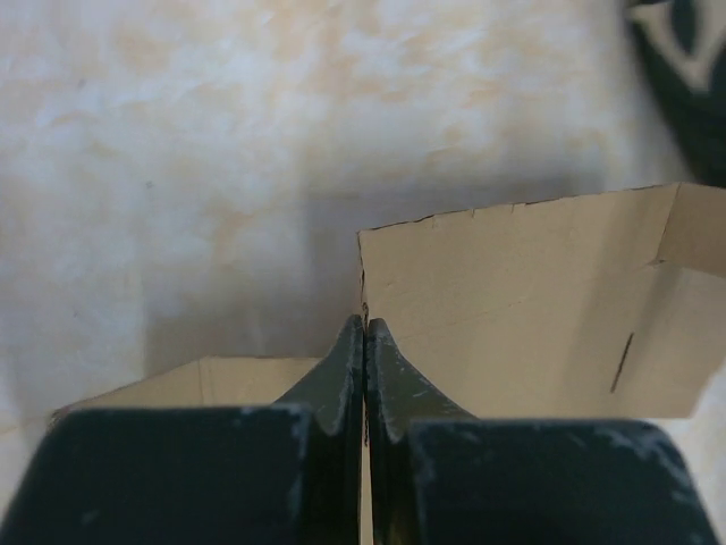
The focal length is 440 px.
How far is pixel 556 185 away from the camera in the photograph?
36.3 cm

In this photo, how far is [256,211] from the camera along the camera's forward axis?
0.265 meters

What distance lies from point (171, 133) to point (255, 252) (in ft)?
0.263

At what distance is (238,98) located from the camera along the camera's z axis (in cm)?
25.7

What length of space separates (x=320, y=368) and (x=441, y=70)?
27.4 cm

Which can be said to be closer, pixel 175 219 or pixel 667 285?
pixel 175 219

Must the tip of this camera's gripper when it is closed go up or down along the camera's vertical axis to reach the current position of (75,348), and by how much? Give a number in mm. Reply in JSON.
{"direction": "down", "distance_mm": 20}

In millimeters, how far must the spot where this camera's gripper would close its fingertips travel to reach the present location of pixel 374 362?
45

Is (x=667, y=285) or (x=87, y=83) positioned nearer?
(x=87, y=83)

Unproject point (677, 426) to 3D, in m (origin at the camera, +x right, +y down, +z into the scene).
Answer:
(0.322, 0.159, 0.457)

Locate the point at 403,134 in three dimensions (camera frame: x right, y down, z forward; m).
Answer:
(0.024, -0.095, 0.302)

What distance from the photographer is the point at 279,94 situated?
0.266 m

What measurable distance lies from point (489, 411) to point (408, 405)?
213 mm

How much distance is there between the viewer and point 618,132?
1.278 ft

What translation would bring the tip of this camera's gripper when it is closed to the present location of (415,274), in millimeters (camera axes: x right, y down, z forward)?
(21, -19, 56)

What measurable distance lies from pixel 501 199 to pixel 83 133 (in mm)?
276

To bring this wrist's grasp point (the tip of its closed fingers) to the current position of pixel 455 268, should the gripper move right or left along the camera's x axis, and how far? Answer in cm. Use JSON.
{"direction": "right", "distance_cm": 4.2}

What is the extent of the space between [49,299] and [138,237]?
0.053m

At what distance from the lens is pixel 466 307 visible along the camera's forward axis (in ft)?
0.762

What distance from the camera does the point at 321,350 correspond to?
289mm

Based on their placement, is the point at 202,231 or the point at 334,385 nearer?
the point at 334,385

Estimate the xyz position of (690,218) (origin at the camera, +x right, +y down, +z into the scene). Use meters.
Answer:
(0.209, -0.036, 0.285)

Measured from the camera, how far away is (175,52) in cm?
24.1

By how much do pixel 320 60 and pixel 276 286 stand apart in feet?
0.470

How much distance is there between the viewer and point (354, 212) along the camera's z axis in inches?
11.48

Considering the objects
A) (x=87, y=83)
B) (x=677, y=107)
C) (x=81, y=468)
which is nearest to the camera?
(x=81, y=468)

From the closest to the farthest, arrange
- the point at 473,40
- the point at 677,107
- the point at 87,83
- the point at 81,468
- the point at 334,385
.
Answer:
the point at 81,468 < the point at 334,385 < the point at 87,83 < the point at 473,40 < the point at 677,107
